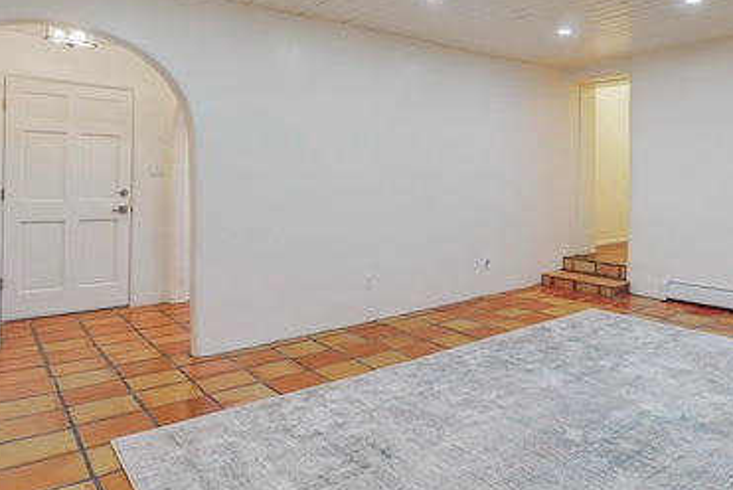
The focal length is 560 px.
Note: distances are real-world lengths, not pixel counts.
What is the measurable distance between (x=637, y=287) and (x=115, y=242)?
5.14 metres

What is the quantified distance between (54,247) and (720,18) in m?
5.98

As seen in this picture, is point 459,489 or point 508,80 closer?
point 459,489

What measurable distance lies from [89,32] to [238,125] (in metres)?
1.05

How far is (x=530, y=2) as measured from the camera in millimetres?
3742

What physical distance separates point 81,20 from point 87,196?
227 centimetres

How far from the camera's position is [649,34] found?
176 inches

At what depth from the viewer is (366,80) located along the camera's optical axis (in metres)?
4.69

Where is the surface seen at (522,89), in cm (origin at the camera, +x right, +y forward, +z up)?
(172, 576, 170)

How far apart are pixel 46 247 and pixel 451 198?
3.62 m

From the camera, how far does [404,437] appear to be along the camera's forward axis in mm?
2748

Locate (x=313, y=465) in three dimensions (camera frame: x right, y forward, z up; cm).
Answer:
(-20, 256, -91)

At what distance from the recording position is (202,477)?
2525 millimetres

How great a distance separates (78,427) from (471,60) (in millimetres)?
4291

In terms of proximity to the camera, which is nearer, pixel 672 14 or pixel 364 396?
pixel 364 396

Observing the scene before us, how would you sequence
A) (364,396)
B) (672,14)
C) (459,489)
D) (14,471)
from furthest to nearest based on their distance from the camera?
1. (672,14)
2. (364,396)
3. (14,471)
4. (459,489)

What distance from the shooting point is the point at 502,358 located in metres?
3.78

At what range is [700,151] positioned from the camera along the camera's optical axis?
16.1 ft

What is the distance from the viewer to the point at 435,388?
3.33 meters

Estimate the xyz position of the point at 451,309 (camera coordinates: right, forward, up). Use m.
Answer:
(0.83, 5.27, -0.58)

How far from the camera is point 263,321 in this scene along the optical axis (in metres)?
4.38

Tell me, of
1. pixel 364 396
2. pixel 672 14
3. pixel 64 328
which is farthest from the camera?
pixel 64 328
